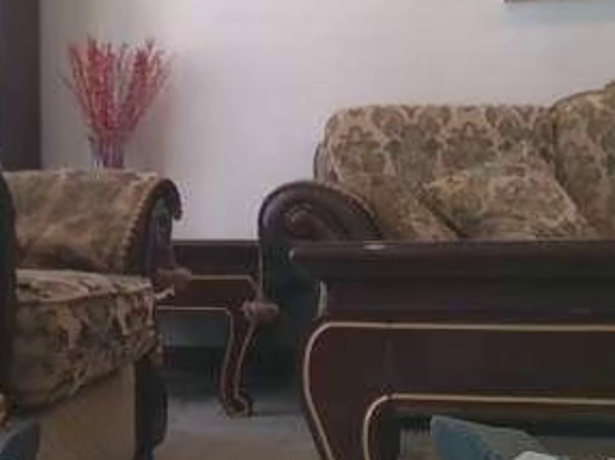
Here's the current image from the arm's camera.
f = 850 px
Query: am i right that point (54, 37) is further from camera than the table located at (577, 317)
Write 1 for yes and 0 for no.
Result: 1
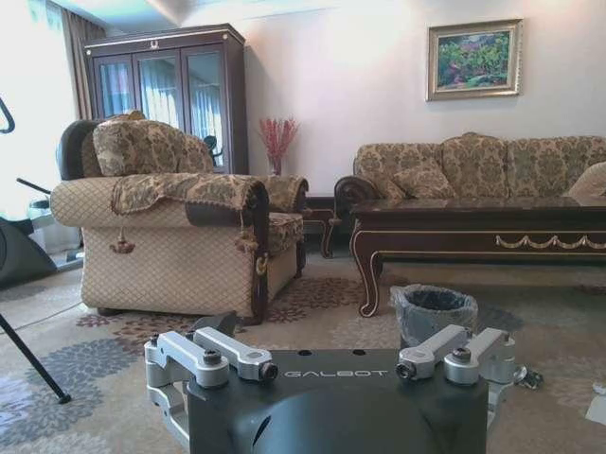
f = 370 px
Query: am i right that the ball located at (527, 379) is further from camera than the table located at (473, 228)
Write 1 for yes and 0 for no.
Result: 0
